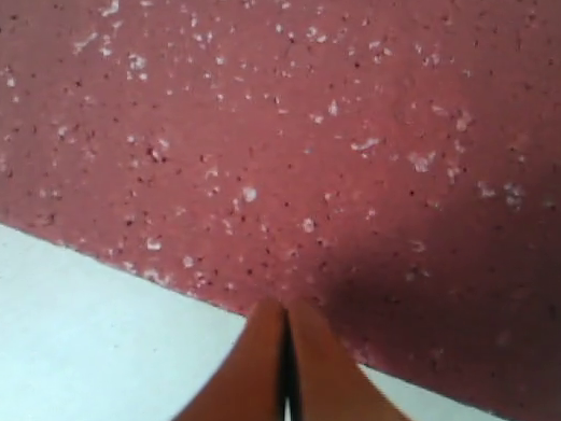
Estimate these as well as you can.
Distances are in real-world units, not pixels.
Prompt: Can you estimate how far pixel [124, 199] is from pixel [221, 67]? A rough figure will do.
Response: Around 5 cm.

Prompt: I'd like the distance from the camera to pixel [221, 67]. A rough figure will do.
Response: That's 15 cm.

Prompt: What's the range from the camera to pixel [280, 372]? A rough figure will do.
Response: Depth: 9 cm.

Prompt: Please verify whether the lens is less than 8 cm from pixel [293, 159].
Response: No.

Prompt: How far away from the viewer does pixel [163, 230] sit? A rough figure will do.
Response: Pixel [163, 230] sits about 14 cm away.

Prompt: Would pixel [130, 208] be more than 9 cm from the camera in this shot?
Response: Yes.

